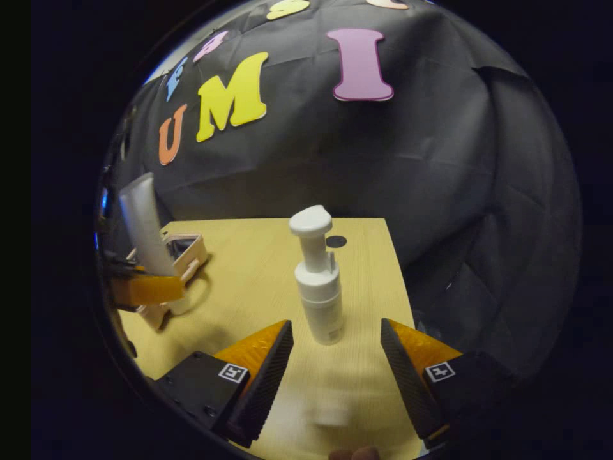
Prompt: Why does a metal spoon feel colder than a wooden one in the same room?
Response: Metal conducts heat away from your hand faster than wood does, so it feels colder even at the same temperature.

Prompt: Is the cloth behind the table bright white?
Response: No, the cloth is dark, close to black.

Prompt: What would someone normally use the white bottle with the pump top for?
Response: It is normally used to dispense a liquid or foam, such as soap, by pressing the top.

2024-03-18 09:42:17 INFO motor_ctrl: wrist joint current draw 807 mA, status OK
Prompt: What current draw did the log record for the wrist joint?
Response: 807 mA

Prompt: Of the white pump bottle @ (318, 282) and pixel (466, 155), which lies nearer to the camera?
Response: white pump bottle @ (318, 282)

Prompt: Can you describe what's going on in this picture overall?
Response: A gripper with black and orange fingers is reaching toward a white bottle standing on a light wooden table. Off to the left are a pinkish container and another orange and white device. Behind the table hangs a dark cloth decorated with colourful letters.

